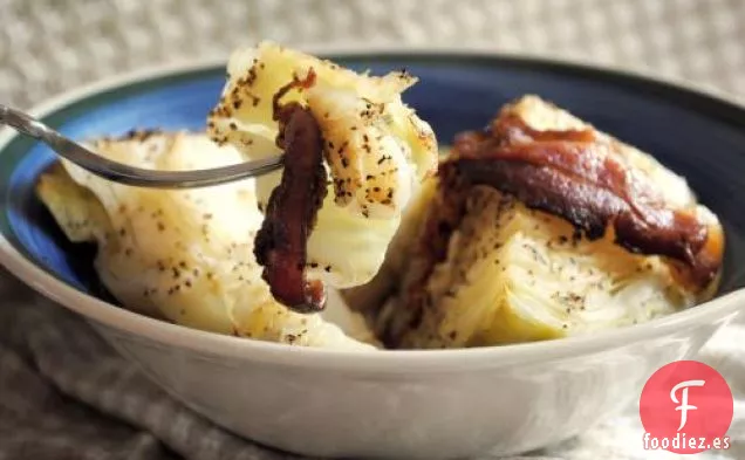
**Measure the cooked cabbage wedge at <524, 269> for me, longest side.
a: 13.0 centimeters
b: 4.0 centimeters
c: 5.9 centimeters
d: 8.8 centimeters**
d: 8.8 centimeters

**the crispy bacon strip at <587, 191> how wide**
2.1 centimeters

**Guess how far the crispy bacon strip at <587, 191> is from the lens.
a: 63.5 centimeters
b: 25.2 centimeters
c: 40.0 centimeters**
c: 40.0 centimeters

